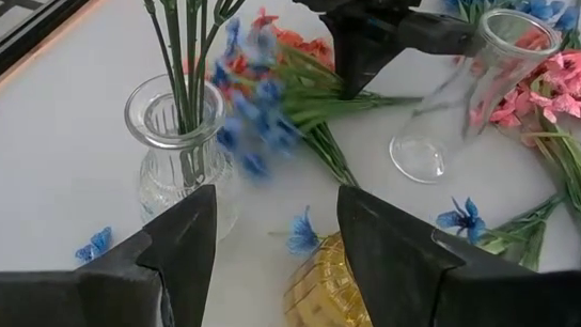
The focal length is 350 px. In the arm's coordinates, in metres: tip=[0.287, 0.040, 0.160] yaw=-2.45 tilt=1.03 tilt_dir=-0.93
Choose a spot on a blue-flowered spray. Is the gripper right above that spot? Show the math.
Blue-flowered spray: at (253, 117)
Where the gripper would land: (243, 320)
Offset right in the image: about 0.008 m
Offset up in the image: about 0.176 m
Image right, in the arm's axes = (cos(yaw), sin(yaw)) = (cos(-2.45), sin(-2.45)) = (-0.770, -0.638)
Image up, in the arm's axes = (-sin(yaw), cos(yaw)) = (0.638, -0.770)
Move = offset right * image right + offset up * image up = 0.008 * (-0.770, -0.638) + 0.176 * (0.638, -0.770) = (0.106, -0.141) m
Goal = tip + move = (0.287, 0.040) + (0.106, -0.141) = (0.393, -0.101) m
Length of the move = sqrt(0.106^2 + (-0.141)^2) = 0.176 m
Lined up (within 0.02 m)? 0.176 >= 0.02, so no
